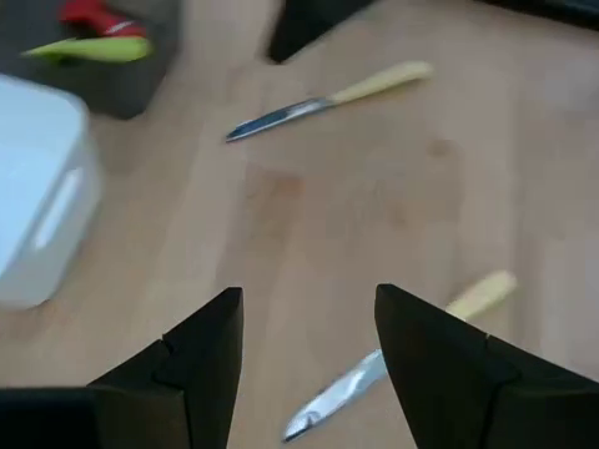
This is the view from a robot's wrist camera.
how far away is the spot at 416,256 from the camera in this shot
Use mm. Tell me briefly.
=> Close to 330 millimetres.
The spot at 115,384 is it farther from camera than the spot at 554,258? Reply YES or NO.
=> NO.
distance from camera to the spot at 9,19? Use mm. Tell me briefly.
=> Approximately 354 millimetres.
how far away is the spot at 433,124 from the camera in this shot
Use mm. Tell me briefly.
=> Close to 386 millimetres.
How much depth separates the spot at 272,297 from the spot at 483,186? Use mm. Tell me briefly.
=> Approximately 67 millimetres.
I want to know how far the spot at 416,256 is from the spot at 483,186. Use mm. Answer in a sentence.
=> I get 97 millimetres.
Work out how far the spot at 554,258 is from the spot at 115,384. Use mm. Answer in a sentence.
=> My estimate is 374 millimetres.
